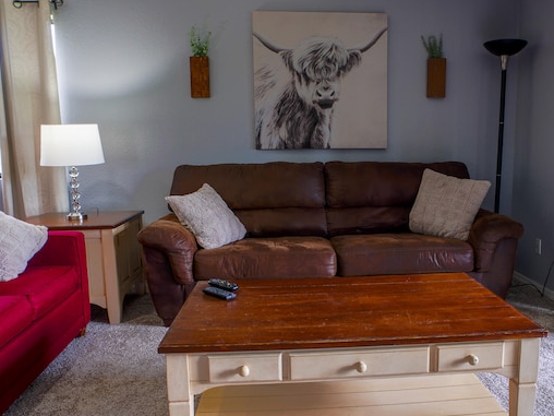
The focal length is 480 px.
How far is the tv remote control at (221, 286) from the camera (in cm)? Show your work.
Edges: (208, 280), (238, 288)
Actual size across the line of sight: about 12.8 cm
Size in pixels = sqrt((238 - 208)^2 + (288 - 280)^2) = 31 px
Distance from the camera = focal length * actual size / size in pixels = 480 * 12.8 / 31 = 198.2 cm
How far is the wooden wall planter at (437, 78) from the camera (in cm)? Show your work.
Edges: (436, 57), (436, 98)
Actual size across the line of sight: about 30.7 cm
Size in pixels = 98 - 57 = 41 px
Distance from the camera = focal length * actual size / size in pixels = 480 * 30.7 / 41 = 359.4 cm
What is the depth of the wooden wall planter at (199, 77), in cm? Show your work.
Edges: (199, 56), (200, 99)
Actual size across the line of sight: about 30.1 cm
Size in pixels = sqrt((200 - 199)^2 + (99 - 56)^2) = 43 px
Distance from the camera = focal length * actual size / size in pixels = 480 * 30.1 / 43 = 336.0 cm
